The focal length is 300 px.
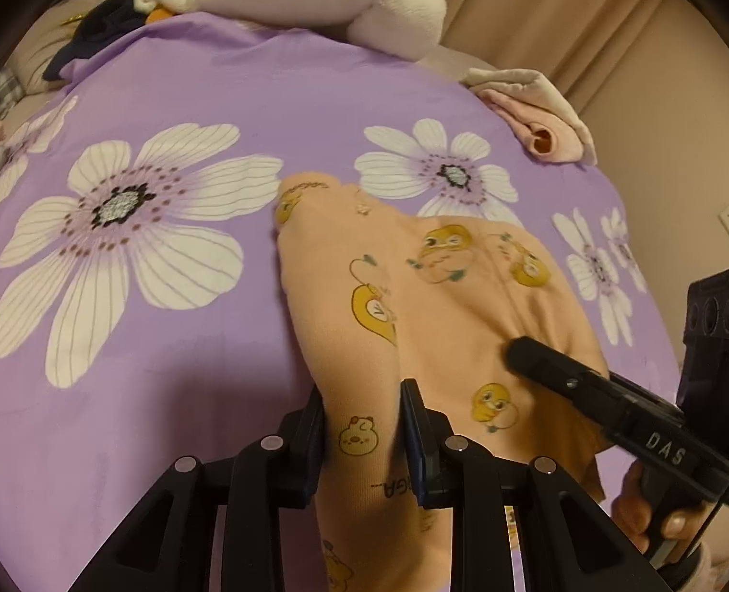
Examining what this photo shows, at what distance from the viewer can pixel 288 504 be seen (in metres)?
0.063

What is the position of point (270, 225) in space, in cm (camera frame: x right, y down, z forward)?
(-6.3, -4.8, 18.8)

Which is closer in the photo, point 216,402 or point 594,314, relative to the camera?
point 216,402

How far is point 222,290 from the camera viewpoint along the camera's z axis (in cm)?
15.2

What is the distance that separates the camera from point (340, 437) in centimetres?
9.2

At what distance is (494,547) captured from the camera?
38 mm

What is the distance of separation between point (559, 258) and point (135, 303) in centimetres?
42.9

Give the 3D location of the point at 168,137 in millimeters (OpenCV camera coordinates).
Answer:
(-185, -152, 205)

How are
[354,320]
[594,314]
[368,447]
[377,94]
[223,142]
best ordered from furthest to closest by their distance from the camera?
1. [377,94]
2. [594,314]
3. [223,142]
4. [354,320]
5. [368,447]

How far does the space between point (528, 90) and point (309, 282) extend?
545mm

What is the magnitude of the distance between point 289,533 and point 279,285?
131 millimetres

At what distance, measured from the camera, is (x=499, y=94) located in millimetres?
430

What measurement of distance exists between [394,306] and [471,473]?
10.1cm

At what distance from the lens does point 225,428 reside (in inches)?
4.55

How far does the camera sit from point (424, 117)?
369 millimetres

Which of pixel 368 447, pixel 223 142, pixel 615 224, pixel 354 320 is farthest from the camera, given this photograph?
pixel 615 224

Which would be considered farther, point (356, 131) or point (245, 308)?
point (356, 131)

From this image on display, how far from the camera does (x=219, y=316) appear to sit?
0.144 m

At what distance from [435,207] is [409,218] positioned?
8.7 centimetres

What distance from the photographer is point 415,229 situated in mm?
195

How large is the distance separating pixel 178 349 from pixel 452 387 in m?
0.141

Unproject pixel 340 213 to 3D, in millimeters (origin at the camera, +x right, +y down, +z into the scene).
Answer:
(-14, -46, 161)

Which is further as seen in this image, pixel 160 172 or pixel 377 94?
pixel 377 94
